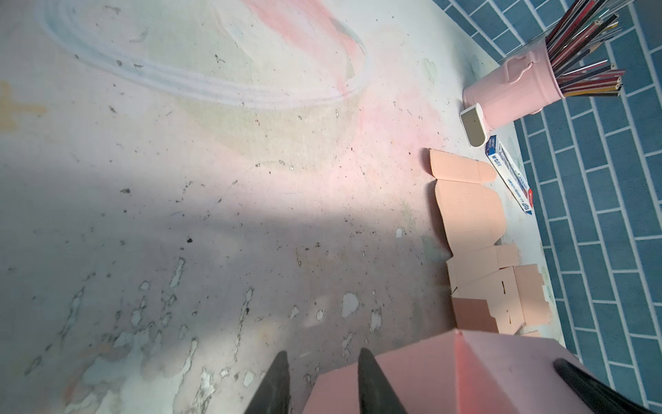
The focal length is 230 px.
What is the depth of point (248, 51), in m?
0.19
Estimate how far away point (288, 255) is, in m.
0.18
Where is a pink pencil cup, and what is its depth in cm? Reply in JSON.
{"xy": [518, 88], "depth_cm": 37.1}
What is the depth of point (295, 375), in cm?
17.0
